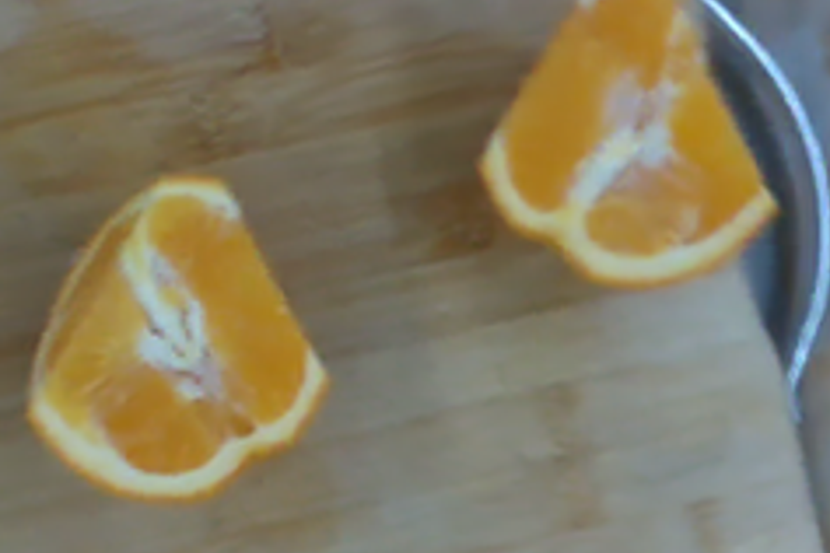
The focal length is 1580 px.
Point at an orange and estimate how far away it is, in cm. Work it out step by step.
Pixel: (618, 162)
Endpoints: (559, 34), (670, 283)
Size in the image = √((670 − 559)² + (283 − 34)²) = 273 px
Actual size ≈ 7.0 cm
Distance = focal length × actual size / size in the image = 1580 × 7.0 / 273 = 40.5 cm
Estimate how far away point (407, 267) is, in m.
0.432
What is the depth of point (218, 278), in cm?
38.8
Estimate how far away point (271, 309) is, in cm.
39.1
